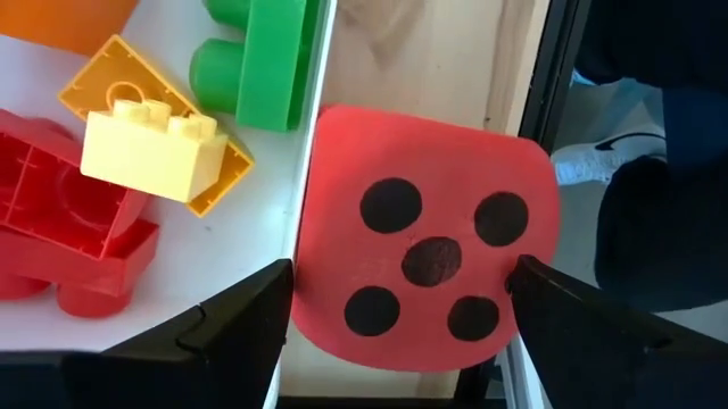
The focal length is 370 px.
Prompt: Sideways, where's the red die compared to the fingertips? Give it in cm. Digits only. Use signs: + is right.
Response: +0.7

